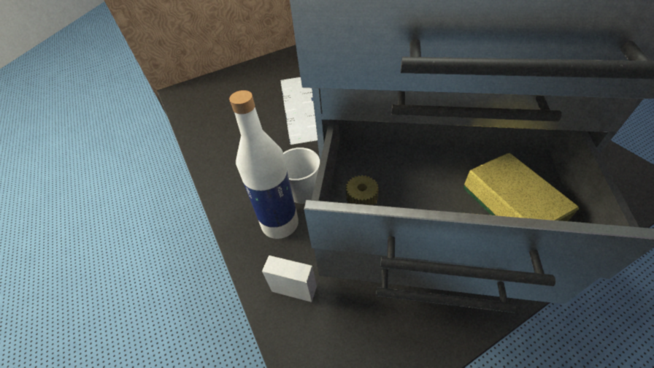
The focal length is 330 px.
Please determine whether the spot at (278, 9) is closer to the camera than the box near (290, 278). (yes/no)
no
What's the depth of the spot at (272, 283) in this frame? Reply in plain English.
540 mm from the camera.
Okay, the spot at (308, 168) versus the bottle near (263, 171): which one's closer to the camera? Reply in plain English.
The bottle near (263, 171) is closer to the camera.
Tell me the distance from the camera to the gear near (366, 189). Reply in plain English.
About 433 mm from the camera.
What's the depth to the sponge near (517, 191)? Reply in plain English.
Approximately 389 mm.
